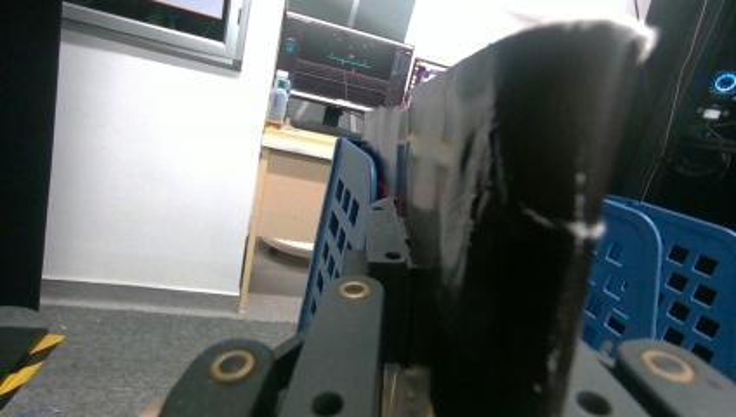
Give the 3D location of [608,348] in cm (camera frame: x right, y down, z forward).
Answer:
(13.9, 8.1, 21.7)

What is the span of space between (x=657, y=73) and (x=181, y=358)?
6.300 ft

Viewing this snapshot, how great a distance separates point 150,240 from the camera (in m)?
1.356

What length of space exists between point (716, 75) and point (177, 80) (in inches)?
72.62

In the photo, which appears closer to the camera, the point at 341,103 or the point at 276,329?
the point at 276,329

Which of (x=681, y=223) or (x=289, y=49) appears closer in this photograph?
(x=681, y=223)

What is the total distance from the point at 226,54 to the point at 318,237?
47.32 inches

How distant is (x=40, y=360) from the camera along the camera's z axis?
1081 millimetres

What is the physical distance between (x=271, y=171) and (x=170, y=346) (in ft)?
2.243

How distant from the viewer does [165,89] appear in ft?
3.994

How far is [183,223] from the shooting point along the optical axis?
1.362 meters

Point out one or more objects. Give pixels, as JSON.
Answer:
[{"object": "held magazine", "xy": [521, 216]}]

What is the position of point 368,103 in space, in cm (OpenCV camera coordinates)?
(-0.1, -50.3, 180.7)

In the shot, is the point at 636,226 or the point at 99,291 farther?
the point at 99,291

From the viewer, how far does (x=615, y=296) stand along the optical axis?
21.9 centimetres

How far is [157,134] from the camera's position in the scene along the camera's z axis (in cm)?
125.2

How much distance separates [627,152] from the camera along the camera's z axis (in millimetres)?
1429

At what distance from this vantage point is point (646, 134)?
1391 mm
